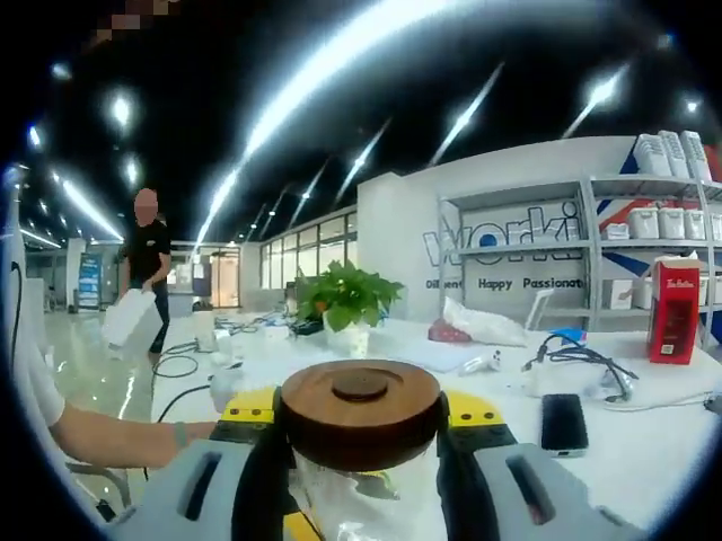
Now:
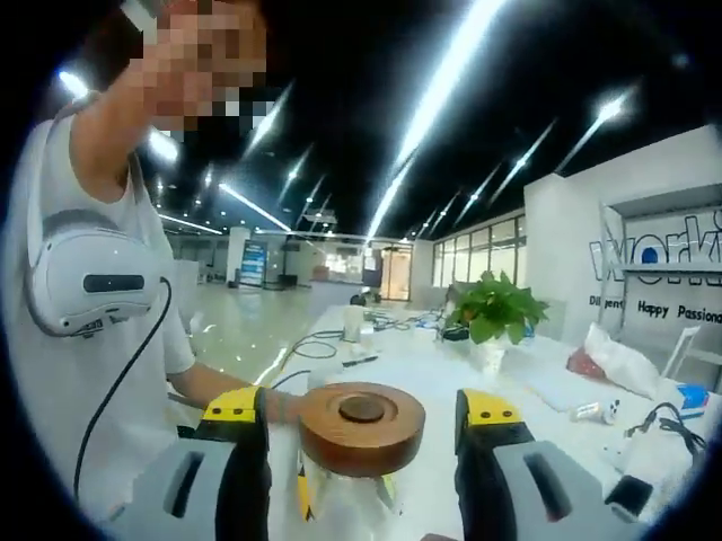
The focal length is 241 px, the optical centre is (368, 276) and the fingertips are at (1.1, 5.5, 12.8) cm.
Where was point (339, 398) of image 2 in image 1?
[328, 380]
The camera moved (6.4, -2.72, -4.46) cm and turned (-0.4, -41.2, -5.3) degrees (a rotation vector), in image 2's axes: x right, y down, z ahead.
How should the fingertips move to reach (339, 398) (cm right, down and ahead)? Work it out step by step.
Match in image 1: (328, 380)
Lens distortion: small
With the camera's turn undone = (328, 380) rotated by (0.4, 41.2, 5.3) degrees = (505, 397)
Parallax in x = 505 - 339 = 166 px
Pixels from centre = 505 - 368 = 137 px
Depth = (focal length * move right - pixels from centre * move ahead) / parallax = (241 * 6.4 - 137 * (-4.46)) / 166 = (1542.4 - (-611.02)) / 166 = 2153.42 / 166 = 13.0 cm
Right of the camera ~ -1.8 cm
Down from the camera ~ 7.3 cm
From the fingertips = (right, down, depth) - fingertips = (-1.8, 7.3, 13.0) - (1.1, 5.5, 12.8) = (-2.9, 1.8, 0.2) cm
Would closing now pinch that exact spot? maybe
